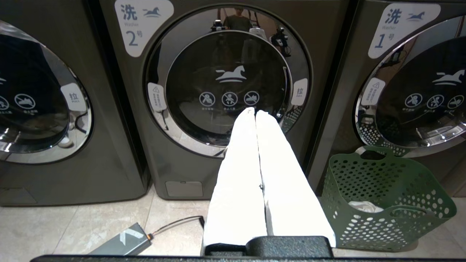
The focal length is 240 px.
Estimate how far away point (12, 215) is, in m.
1.058
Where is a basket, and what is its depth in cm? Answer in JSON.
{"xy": [392, 182], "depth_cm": 101.7}
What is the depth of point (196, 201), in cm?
112.9
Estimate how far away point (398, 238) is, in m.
0.863
